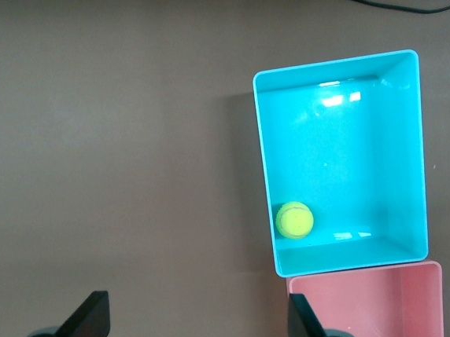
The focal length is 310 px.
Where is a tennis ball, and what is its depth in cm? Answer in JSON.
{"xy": [293, 219], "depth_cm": 51.2}
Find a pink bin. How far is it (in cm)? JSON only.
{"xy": [389, 305], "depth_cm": 58.3}
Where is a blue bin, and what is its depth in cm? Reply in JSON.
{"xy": [341, 121], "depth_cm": 53.9}
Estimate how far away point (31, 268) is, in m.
0.598
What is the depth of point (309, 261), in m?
0.515
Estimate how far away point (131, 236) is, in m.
0.582
